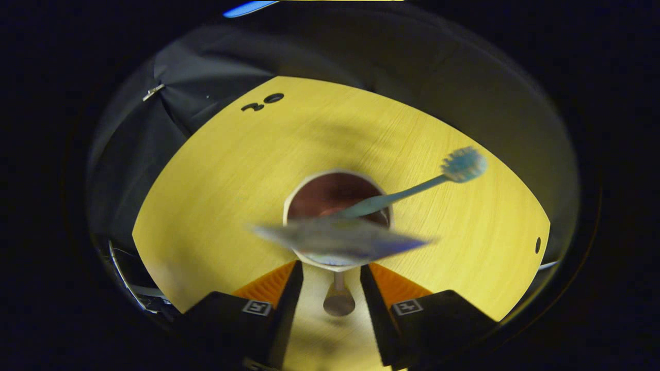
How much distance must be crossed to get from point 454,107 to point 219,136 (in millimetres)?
513

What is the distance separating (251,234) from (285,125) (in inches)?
9.44

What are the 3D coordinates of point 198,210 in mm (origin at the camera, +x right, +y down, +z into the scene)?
(-237, 49, 230)

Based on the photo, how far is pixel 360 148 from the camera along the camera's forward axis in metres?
0.269

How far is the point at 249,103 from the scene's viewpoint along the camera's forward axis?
0.366 metres

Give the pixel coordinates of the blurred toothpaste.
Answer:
(340,240)

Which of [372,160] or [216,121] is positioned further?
[216,121]

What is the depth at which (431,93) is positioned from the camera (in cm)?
23.6

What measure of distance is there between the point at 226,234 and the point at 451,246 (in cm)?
34.3

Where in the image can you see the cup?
[337,206]

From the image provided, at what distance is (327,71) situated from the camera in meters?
0.337

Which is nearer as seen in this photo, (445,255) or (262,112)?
(445,255)

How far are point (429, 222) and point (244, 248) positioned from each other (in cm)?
27.2

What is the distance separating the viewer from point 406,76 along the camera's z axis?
0.232 meters

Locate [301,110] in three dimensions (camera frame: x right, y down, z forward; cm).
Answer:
(-6.3, -18.6, 32.7)

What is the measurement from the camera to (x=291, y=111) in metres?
0.330

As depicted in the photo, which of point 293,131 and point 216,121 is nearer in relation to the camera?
point 293,131

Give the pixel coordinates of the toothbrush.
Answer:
[407, 194]

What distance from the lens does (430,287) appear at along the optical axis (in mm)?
158

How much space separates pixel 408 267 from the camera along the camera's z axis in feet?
0.587
